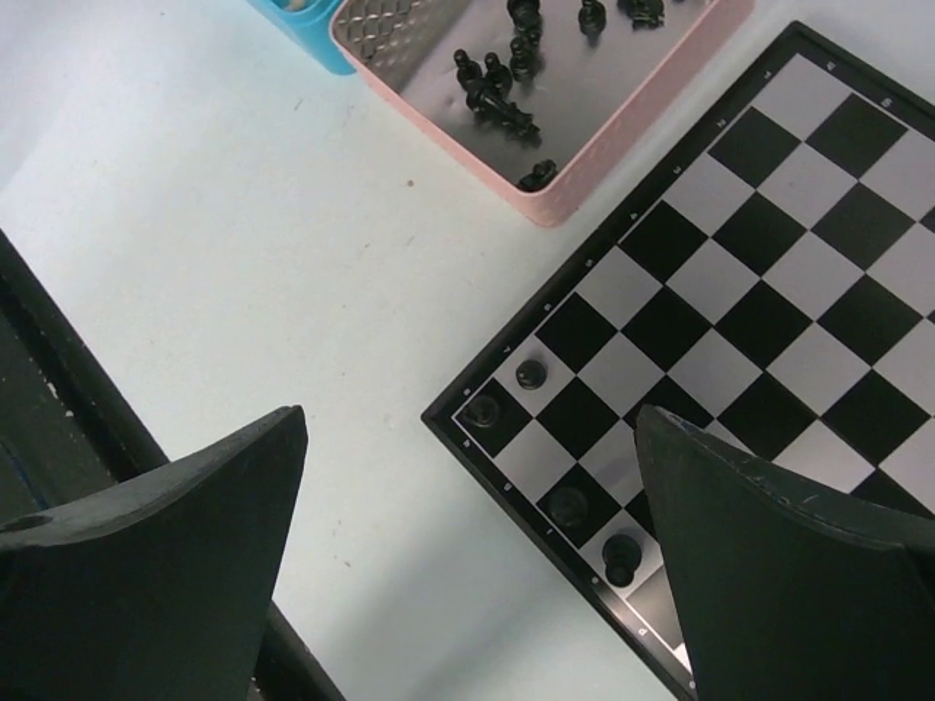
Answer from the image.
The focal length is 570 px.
Checking alignment with the chessboard seen at (751, 298): does the arm go left or right? -> right
What depth does the camera see the chessboard seen at (751, 298) at (inches)? Just the number. -> 10.9
